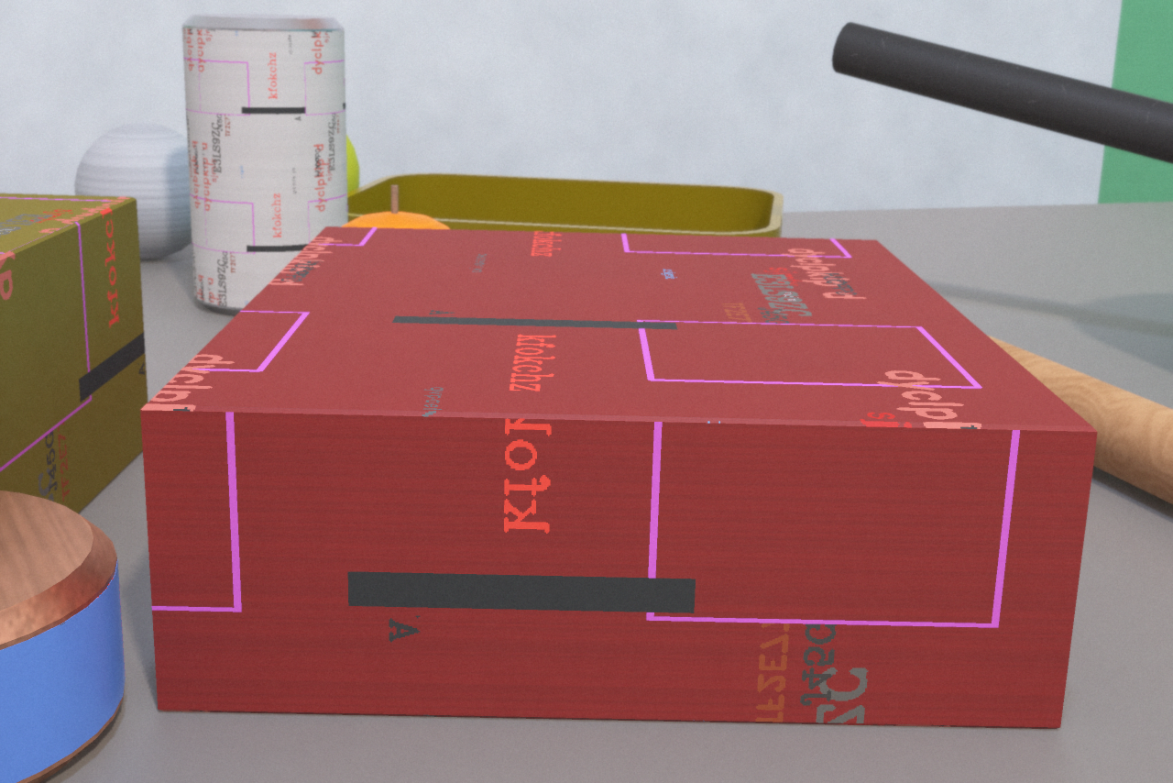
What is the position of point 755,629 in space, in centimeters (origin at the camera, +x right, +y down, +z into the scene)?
(3.3, 4.6, 28.3)

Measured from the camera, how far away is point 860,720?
0.288 metres

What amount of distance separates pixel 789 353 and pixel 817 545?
0.057 meters

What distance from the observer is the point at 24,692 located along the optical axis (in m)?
0.250

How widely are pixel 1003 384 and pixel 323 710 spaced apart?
151 mm

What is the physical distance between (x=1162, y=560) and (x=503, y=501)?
0.638 ft

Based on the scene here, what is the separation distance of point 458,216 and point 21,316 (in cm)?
51.2

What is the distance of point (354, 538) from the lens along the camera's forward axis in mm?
277

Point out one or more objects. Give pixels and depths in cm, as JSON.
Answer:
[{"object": "ball", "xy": [145, 177], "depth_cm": 69.7}, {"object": "box", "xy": [612, 490], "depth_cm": 27.5}]

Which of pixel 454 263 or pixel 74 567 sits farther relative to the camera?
pixel 454 263

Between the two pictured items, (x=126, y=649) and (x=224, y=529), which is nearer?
(x=224, y=529)

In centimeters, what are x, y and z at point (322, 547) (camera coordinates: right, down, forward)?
(-5.0, 3.0, 27.8)

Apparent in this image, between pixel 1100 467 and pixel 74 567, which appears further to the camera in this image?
pixel 1100 467

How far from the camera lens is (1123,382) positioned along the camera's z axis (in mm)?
550

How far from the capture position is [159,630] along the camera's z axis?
28.2cm

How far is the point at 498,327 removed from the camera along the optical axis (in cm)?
33.7

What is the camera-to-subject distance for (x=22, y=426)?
350 mm

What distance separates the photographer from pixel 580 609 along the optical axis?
28.1 centimetres
